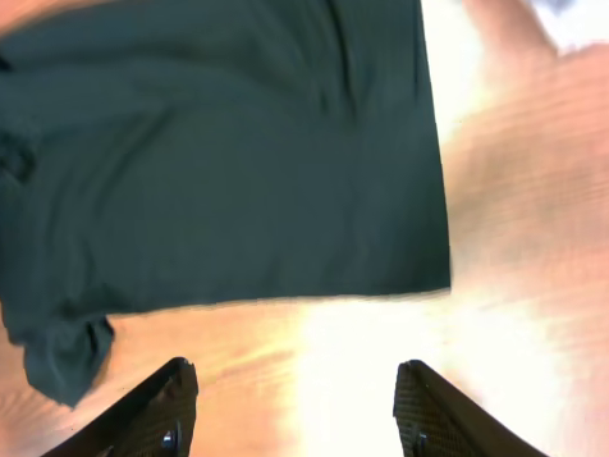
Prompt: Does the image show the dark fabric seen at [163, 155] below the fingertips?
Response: No

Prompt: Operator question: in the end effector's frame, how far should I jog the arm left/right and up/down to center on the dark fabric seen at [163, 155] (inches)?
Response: Left 4.9 inches / down 1.1 inches

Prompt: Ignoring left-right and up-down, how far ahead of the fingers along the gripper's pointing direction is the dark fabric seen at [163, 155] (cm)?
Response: Roughly 30.8 centimeters

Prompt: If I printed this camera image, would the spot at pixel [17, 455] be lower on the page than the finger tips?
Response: Yes

